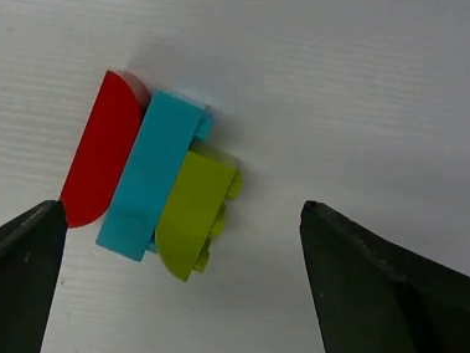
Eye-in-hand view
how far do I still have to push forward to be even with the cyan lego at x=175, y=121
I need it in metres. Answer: approx. 0.039 m
